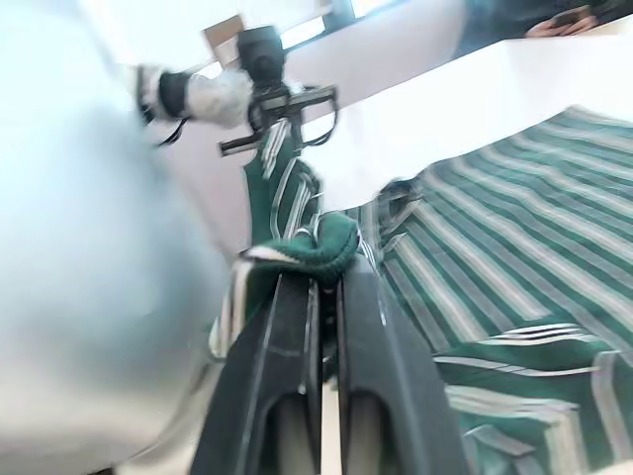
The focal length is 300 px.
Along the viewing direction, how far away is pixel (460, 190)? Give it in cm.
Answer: 30.3
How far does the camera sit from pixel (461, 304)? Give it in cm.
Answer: 19.4
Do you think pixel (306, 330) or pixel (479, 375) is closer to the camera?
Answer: pixel (306, 330)
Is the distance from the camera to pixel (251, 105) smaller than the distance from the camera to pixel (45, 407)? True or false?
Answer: False.
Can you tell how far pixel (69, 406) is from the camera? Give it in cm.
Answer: 11.3
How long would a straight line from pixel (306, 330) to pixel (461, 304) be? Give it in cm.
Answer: 16.4
